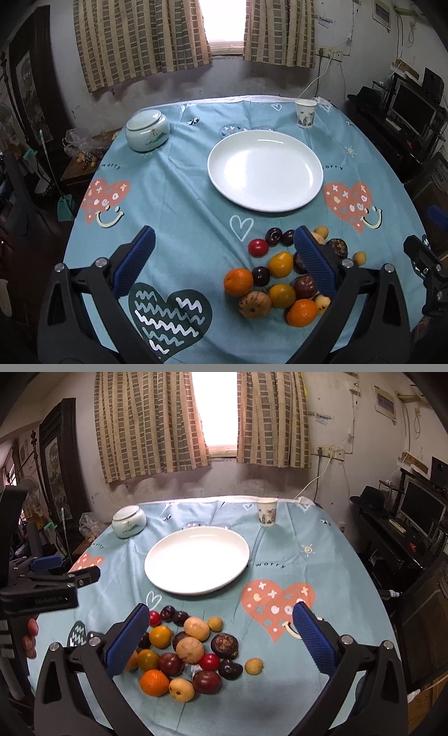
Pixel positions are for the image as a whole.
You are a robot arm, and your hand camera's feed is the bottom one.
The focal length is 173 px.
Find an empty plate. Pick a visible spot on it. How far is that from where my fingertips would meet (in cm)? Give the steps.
Where the fingertips would meet: pixel (223, 602), depth ≈ 12.9 cm
Empty plate: pixel (196, 559), depth ≈ 42.8 cm
Forward = object depth − fingertip depth = 42.8 − 12.9 = 29.9 cm
Right of the fingertips ≈ -6.5 cm
Down from the fingertips ≈ -2.3 cm
Total distance = √(forward² + right² + down²) = √(29.9² + (-6.5)² + (-2.3)²) = 30.7 cm
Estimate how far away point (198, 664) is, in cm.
23.4
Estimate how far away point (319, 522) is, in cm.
50.5
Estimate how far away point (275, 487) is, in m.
1.10
